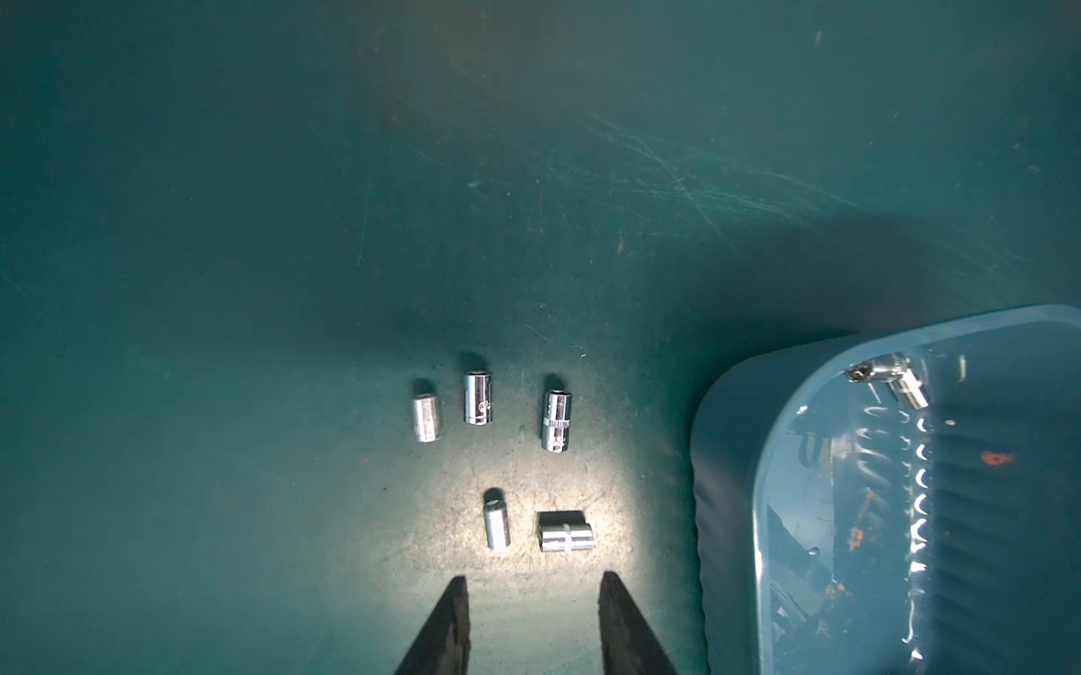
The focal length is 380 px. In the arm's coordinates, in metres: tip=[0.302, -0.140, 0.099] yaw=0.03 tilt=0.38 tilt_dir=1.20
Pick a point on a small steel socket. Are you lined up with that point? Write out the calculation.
Small steel socket: pixel (425, 404)
Going straight down, the gripper lands at: (509, 439)
Offset right in the image ≈ -0.036 m
Offset up in the image ≈ 0.020 m
Image right, in the arm's axes = (cos(yaw), sin(yaw)) = (cos(0.03), sin(0.03)) = (1.000, 0.030)
Image up, in the arm's axes = (-sin(yaw), cos(yaw)) = (-0.030, 1.000)
Move = offset right × image right + offset up × image up = -0.036 × (1.000, 0.030) + 0.020 × (-0.030, 1.000) = (-0.037, 0.019) m
New position = tip + move = (0.302, -0.140) + (-0.037, 0.019) = (0.265, -0.121) m
Length of the move = √((-0.037)² + 0.019²) = 0.042 m
Lined up (within 0.02 m)? 0.042 ≥ 0.02, so no
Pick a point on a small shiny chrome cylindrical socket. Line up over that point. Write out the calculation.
Small shiny chrome cylindrical socket: pixel (557, 399)
Going straight down, the gripper lands at: (509, 439)
Offset right in the image ≈ 0.022 m
Offset up in the image ≈ 0.020 m
Image right, in the arm's axes = (cos(yaw), sin(yaw)) = (cos(0.03), sin(0.03)) = (1.000, 0.030)
Image up, in the arm's axes = (-sin(yaw), cos(yaw)) = (-0.030, 1.000)
Move = offset right × image right + offset up × image up = 0.022 × (1.000, 0.030) + 0.020 × (-0.030, 1.000) = (0.021, 0.021) m
New position = tip + move = (0.302, -0.140) + (0.021, 0.021) = (0.323, -0.119) m
Length of the move = √(0.021² + 0.021²) = 0.030 m
Lined up already (within 0.02 m)? 0.030 ≥ 0.02, so no
